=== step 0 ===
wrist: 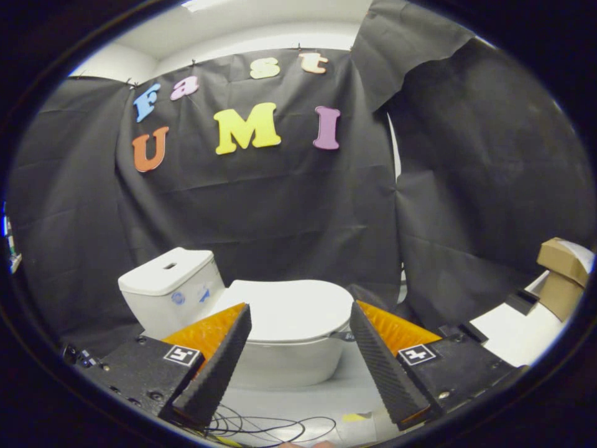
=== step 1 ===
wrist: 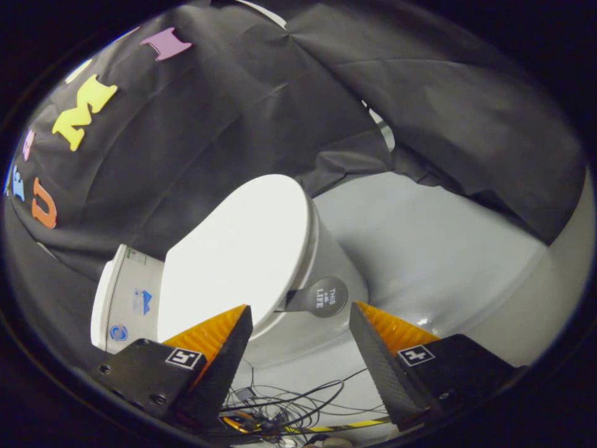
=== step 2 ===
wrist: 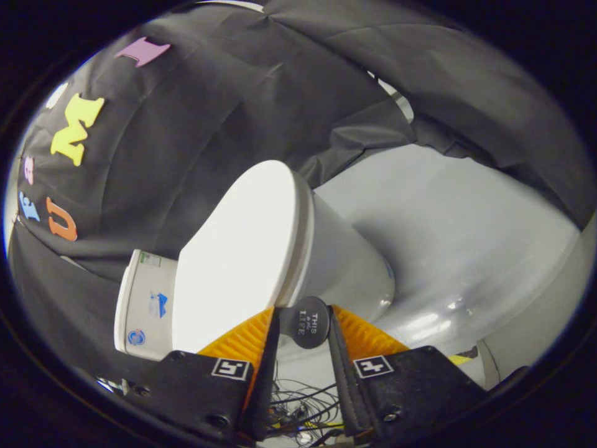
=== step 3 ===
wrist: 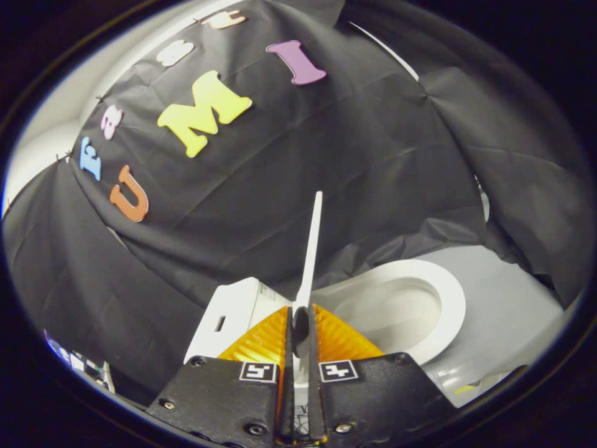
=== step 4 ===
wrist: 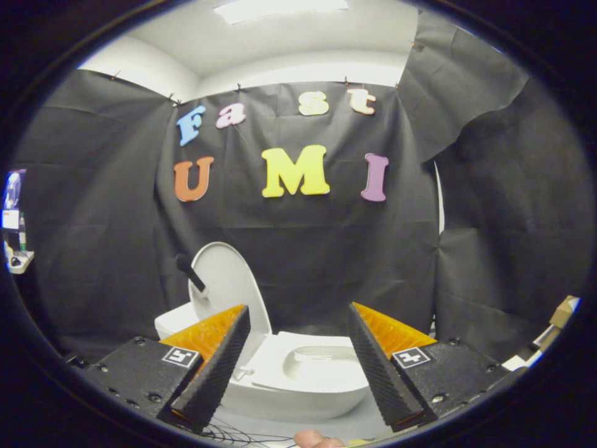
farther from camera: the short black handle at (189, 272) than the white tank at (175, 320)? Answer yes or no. No.
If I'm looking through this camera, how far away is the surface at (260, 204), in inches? 46.7
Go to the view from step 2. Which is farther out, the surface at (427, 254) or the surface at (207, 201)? surface at (207, 201)
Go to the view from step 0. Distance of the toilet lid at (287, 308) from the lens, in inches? 21.6
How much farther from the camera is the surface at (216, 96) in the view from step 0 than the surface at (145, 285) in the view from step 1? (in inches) 21.8
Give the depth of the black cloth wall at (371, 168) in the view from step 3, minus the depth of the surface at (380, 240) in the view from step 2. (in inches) 14.1
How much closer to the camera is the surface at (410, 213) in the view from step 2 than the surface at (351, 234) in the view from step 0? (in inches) 27.8
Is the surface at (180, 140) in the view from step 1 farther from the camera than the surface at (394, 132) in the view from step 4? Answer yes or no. No.
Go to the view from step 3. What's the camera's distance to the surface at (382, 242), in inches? 42.7
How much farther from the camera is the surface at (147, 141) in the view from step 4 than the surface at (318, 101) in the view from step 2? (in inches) 14.7
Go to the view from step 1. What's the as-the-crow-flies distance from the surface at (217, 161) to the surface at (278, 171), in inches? 12.4
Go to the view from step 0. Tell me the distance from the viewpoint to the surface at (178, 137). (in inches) 40.6
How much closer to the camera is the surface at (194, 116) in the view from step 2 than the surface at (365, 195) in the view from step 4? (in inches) 17.6
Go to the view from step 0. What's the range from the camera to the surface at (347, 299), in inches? 21.6
